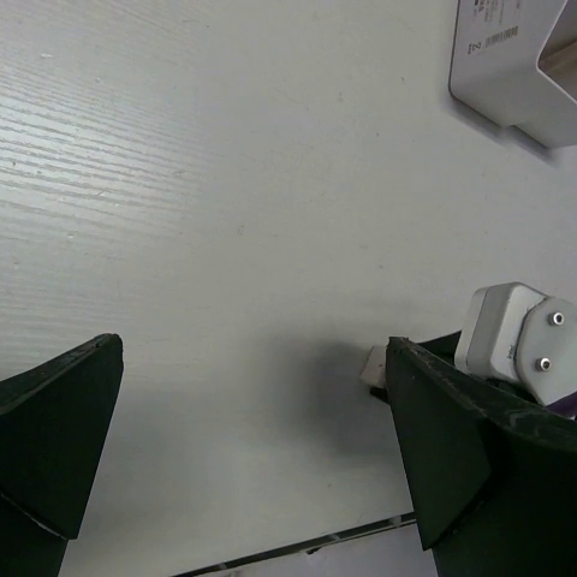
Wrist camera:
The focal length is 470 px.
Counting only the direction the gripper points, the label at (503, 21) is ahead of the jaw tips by 30.4 cm.
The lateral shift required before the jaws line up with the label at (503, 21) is 18.1 cm to the right.
